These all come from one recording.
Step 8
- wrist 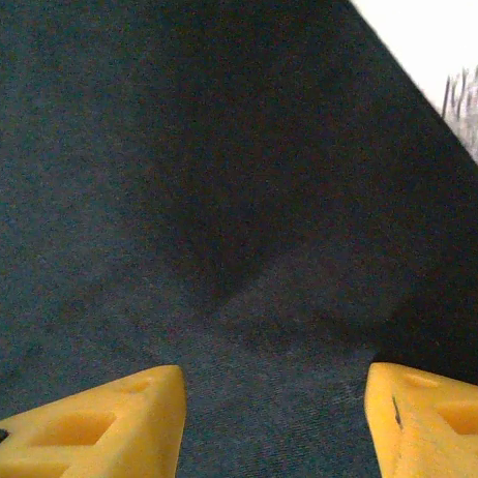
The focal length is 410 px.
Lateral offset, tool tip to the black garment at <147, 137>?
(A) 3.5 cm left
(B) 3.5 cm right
(A)
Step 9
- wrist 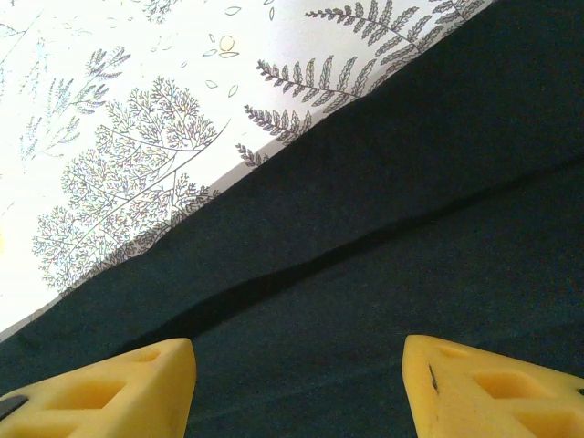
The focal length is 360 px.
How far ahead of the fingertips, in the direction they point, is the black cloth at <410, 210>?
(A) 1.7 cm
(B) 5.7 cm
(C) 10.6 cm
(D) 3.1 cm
(B)
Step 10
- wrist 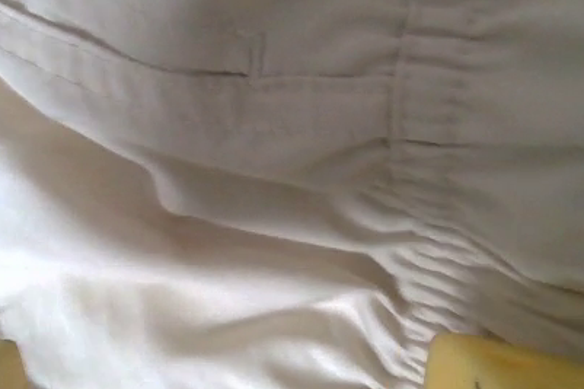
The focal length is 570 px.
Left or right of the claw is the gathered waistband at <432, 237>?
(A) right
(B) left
(A)
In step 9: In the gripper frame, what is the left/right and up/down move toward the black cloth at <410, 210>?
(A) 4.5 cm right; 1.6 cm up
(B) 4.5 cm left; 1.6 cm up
(A)
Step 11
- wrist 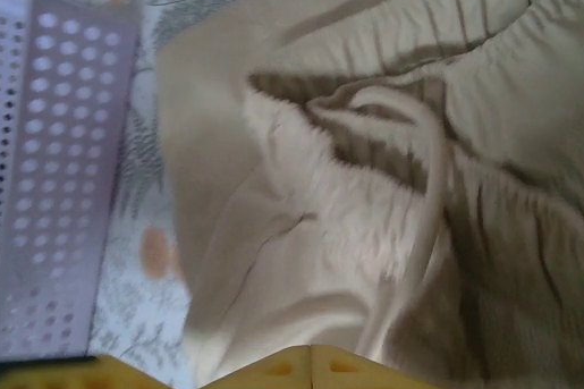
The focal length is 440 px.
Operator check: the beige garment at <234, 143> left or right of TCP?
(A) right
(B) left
(B)
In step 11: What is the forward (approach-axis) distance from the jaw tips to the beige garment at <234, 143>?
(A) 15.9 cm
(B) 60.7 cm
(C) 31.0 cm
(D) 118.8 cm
(A)
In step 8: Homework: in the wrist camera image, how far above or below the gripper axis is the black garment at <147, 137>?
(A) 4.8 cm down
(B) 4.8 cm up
(B)
